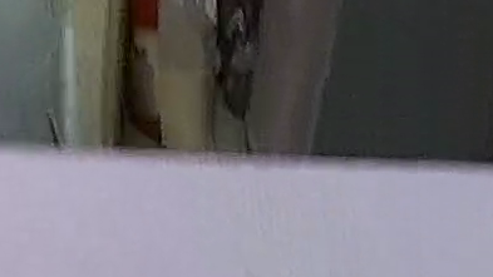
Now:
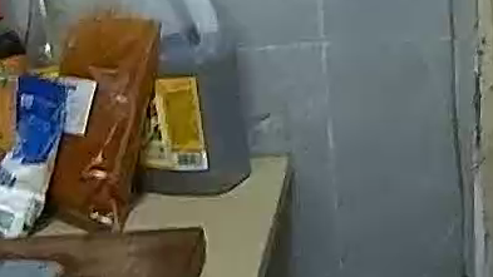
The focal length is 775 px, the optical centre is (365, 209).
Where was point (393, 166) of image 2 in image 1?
out of view
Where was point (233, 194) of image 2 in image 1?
out of view
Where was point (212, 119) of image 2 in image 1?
out of view
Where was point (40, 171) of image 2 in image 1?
out of view
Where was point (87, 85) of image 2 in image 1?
out of view
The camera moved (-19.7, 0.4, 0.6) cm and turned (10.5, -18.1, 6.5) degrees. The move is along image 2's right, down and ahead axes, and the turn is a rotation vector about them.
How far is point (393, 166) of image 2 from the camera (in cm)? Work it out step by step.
Match in image 1: out of view, so can't triangulate
Estimated depth ≈ 84.5 cm
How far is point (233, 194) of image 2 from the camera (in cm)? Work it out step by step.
Match in image 1: out of view, so can't triangulate
Estimated depth ≈ 74.8 cm
